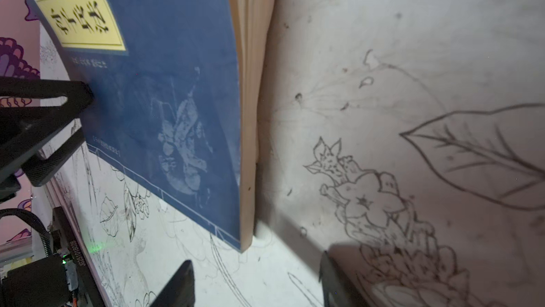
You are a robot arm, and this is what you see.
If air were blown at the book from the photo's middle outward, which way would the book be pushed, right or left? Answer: Left
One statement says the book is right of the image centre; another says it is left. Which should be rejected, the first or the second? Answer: The first
